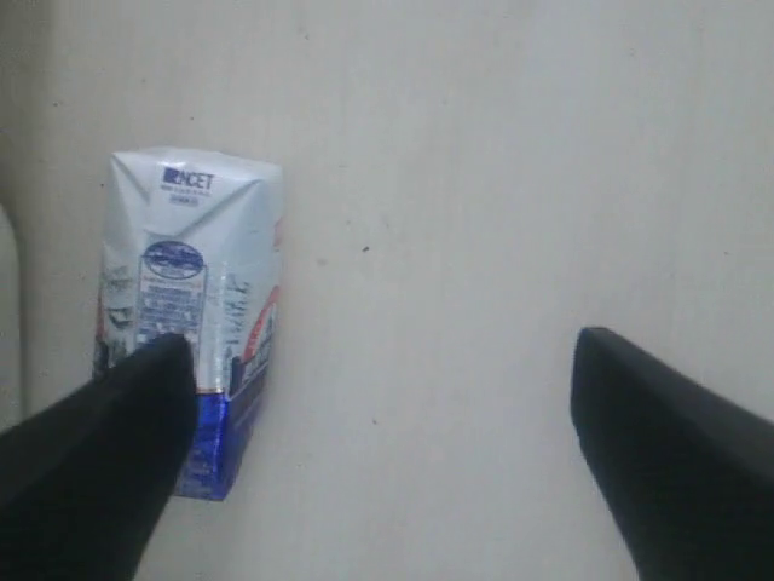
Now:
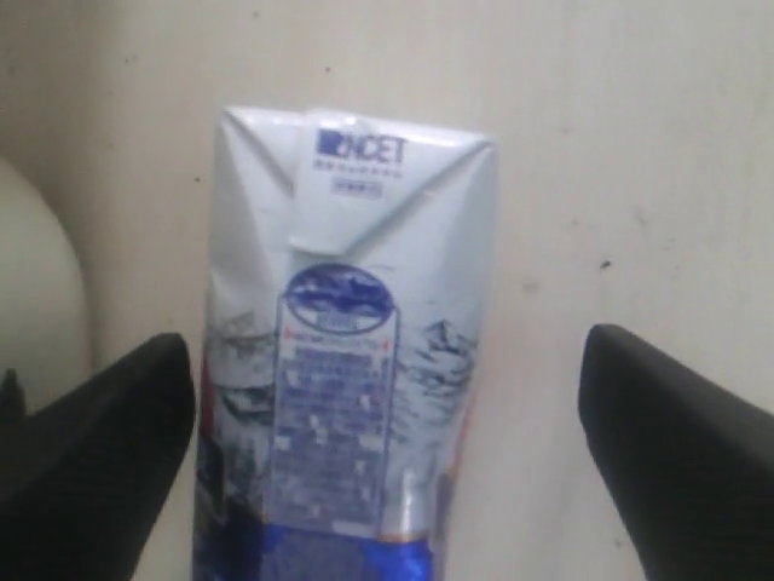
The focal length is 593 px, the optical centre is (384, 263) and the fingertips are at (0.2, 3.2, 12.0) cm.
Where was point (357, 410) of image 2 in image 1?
[183, 320]
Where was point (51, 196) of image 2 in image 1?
[2, 195]
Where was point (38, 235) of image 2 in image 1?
out of view
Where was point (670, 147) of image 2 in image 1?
[404, 179]
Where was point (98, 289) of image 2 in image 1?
[29, 254]
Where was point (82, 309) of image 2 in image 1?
[20, 267]
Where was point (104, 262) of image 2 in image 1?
[35, 236]
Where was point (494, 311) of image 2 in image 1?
[298, 275]
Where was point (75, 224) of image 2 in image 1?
[17, 212]
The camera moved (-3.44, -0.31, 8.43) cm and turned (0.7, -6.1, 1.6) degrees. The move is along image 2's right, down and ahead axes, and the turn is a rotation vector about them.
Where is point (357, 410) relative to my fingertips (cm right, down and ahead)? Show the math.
In image 1: (183, 320)
Lens distortion: small
Without the rotation = (183, 320) rotated by (-0.7, 6.1, -1.6) degrees = (253, 330)
Parallax in x = 253 - 357 = -104 px
Pixels from centre = 253 - 384 = -131 px
Depth = (focal length * move right - pixels from centre * move ahead) / parallax = (593 * (-3.44) - (-131) * 8.43) / (-104) = (-2039.92 - (-1104.33)) / (-104) = -935.59 / (-104) = 9.0 cm
Right of the camera = (x - centre x) * depth / focal length = (357 - 384) * 9.0 / 593 = -0.4 cm
Down from the camera = (y - centre y) * depth / focal length = (410 - 263) * 9.0 / 593 = 2.2 cm
From the fingertips = (right, down, depth) - fingertips = (-0.4, 2.2, 9.0) - (0.2, 3.2, 12.0) = (-0.6, -1.0, -3.0) cm
Between the fingers? no
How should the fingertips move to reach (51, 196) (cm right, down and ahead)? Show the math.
In image 1: (2, 195)
Lens distortion: small
Without the rotation = (2, 195) rotated by (-0.7, 6.1, -1.6) degrees = (85, 215)
Parallax in x = 85 - 51 = 34 px
Pixels from centre = 85 - 384 = -299 px
Depth = (focal length * move right - pixels from centre * move ahead) / parallax = (593 * (-3.44) - (-299) * 8.43) / 34 = (-2039.92 - (-2520.57)) / 34 = 480.65 / 34 = 14.1 cm
Right of the camera = (x - centre x) * depth / focal length = (51 - 384) * 14.1 / 593 = -7.9 cm
Down from the camera = (y - centre y) * depth / focal length = (196 - 263) * 14.1 / 593 = -1.6 cm
From the fingertips = (right, down, depth) - fingertips = (-7.9, -1.6, 14.1) - (0.2, 3.2, 12.0) = (-8.1, -4.8, 2.1) cm
Between the fingers? no
